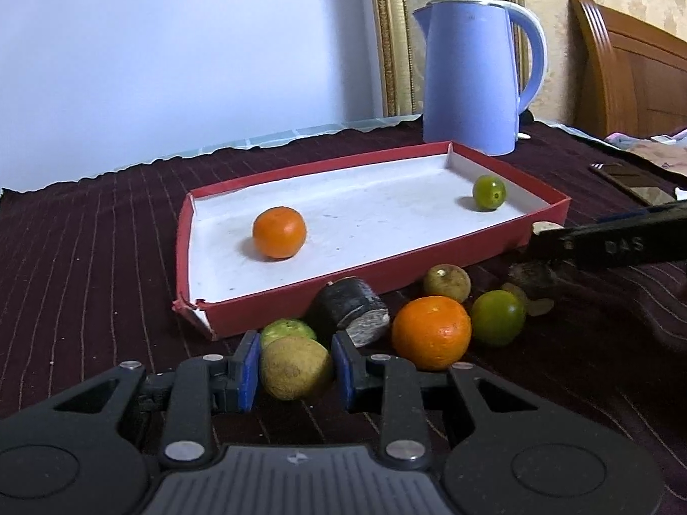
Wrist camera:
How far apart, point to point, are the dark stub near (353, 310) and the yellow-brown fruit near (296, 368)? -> 0.077 meters.
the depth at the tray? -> 0.226 meters.
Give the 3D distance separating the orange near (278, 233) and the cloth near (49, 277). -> 0.241 meters.
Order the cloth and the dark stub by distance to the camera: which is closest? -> The dark stub.
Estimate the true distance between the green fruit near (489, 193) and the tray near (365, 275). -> 0.175 meters.
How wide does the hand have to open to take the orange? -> 0.042 meters.
